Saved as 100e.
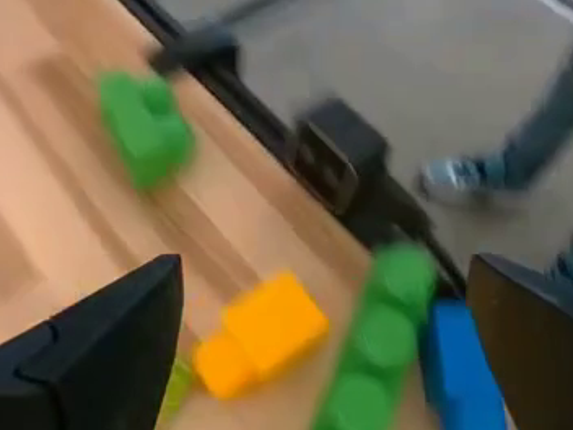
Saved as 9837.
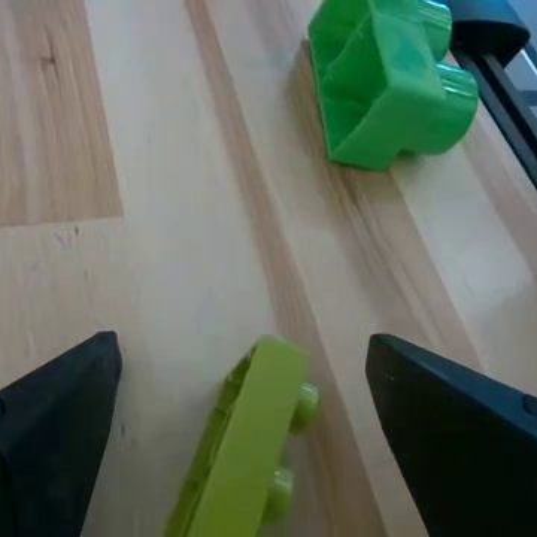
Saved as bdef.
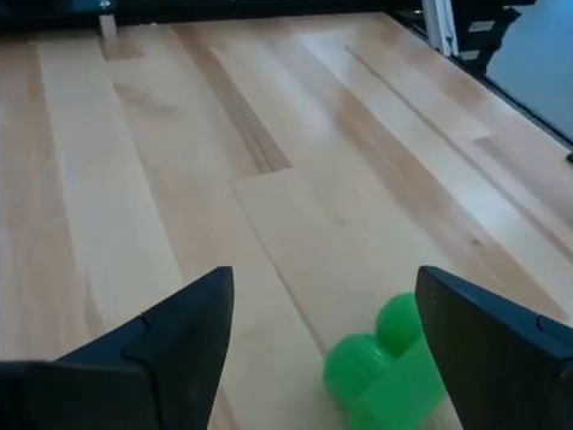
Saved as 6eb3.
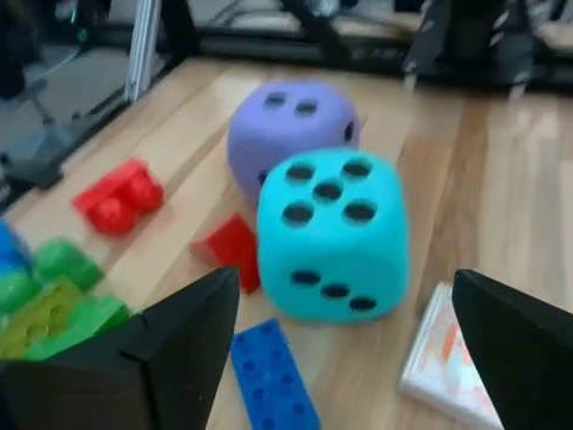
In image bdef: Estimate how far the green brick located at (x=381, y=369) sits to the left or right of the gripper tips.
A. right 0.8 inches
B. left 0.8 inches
A. right 0.8 inches
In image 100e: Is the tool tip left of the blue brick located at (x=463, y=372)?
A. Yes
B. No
A. Yes
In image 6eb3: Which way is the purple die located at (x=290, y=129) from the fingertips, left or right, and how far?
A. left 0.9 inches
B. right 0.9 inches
A. left 0.9 inches
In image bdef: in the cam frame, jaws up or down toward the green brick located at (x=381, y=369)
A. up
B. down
B. down
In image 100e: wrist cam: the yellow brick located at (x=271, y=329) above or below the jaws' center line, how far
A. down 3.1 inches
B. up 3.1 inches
A. down 3.1 inches
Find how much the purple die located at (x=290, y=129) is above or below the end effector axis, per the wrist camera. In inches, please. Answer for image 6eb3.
Up 0.7 inches
